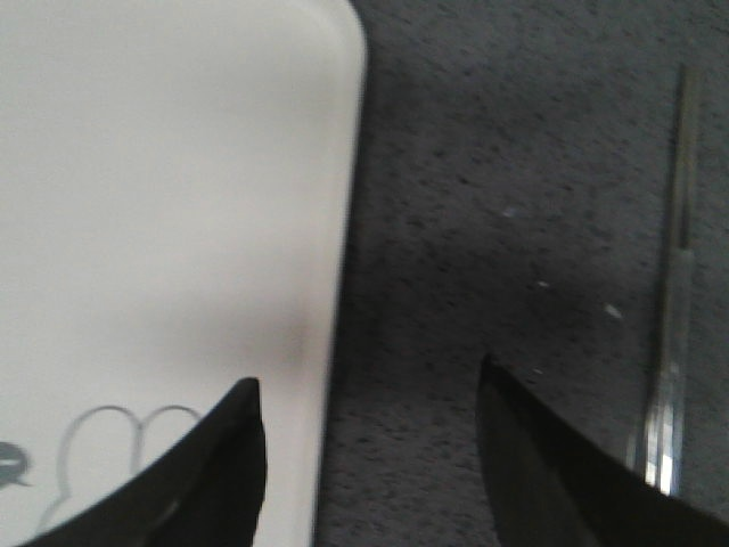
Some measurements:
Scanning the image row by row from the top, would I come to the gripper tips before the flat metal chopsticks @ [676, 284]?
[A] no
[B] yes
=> A
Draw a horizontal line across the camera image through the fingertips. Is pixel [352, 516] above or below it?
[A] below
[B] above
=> A
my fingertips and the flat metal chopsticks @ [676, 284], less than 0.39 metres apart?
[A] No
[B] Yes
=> B
